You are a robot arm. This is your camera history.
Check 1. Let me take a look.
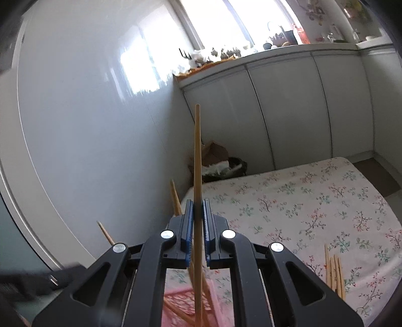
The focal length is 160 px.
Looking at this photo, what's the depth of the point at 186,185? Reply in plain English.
The camera is 73.2 cm from the point at 186,185.
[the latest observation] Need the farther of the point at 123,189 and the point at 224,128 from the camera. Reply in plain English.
The point at 224,128 is the more distant one.
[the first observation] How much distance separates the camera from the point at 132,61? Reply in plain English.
Estimated at 50.8 cm.
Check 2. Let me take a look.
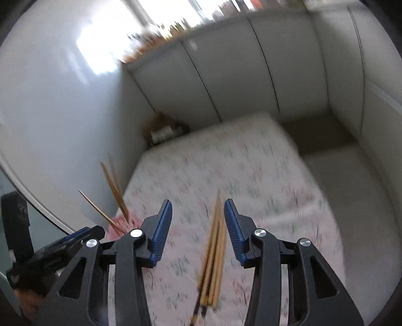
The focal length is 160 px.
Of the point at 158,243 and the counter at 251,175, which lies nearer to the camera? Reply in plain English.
the point at 158,243
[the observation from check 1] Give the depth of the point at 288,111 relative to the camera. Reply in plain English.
Its depth is about 68.1 cm.
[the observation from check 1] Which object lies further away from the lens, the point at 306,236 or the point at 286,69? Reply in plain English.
the point at 286,69
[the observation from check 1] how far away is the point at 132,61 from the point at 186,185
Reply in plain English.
My estimate is 62.5 cm.
